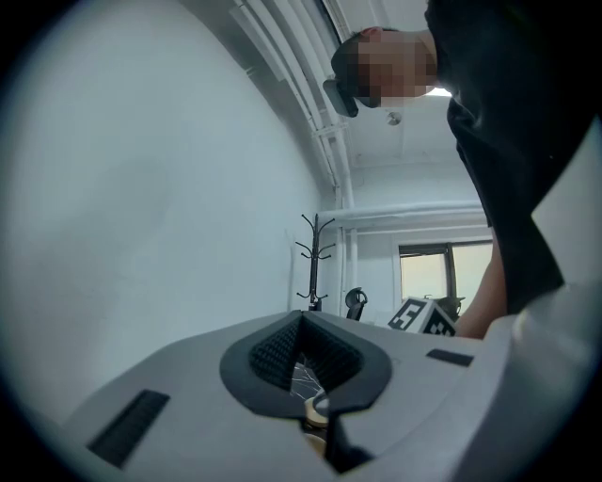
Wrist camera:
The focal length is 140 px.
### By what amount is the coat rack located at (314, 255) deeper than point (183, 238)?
The coat rack located at (314, 255) is farther by 693 mm.

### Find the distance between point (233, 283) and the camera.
724 mm.

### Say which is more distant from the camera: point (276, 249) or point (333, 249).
Point (333, 249) sits farther back.

